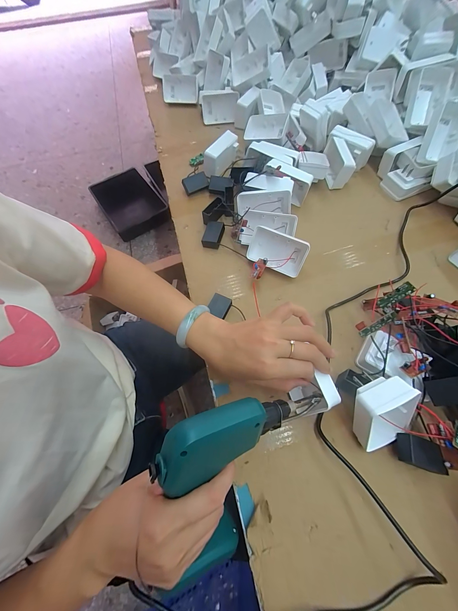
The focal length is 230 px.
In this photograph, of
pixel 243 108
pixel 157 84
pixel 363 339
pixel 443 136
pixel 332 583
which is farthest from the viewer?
pixel 157 84

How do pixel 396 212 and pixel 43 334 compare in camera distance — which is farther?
pixel 396 212

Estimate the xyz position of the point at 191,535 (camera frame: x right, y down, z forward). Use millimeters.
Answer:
(-30, 182, 185)

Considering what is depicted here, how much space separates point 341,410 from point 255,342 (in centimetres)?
16.1

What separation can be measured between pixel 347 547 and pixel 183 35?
1.130 metres

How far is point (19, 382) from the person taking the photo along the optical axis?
190 millimetres

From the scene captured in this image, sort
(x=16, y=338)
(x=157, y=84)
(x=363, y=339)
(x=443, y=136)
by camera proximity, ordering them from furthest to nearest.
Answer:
(x=157, y=84) > (x=443, y=136) > (x=363, y=339) > (x=16, y=338)

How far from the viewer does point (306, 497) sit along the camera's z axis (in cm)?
25.9

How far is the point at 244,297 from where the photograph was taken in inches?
14.62

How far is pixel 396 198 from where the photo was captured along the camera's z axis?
0.452 meters

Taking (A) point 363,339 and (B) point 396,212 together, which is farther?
(B) point 396,212

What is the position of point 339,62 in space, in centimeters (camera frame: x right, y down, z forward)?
(28.0, -61.8, 59.6)

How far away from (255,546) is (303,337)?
0.728 feet

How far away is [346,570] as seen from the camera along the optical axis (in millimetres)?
234

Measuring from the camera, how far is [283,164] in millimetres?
416

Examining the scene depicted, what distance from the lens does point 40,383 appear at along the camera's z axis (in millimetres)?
207

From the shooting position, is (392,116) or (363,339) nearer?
(363,339)

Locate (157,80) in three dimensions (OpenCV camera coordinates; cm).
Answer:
(-21.0, -65.7, 68.3)

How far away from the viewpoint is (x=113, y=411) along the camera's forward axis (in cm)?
31.2

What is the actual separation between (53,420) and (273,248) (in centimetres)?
35.9

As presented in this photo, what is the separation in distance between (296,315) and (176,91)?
71.8cm

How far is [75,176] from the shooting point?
1687 millimetres

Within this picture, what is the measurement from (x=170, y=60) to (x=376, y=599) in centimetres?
108.9
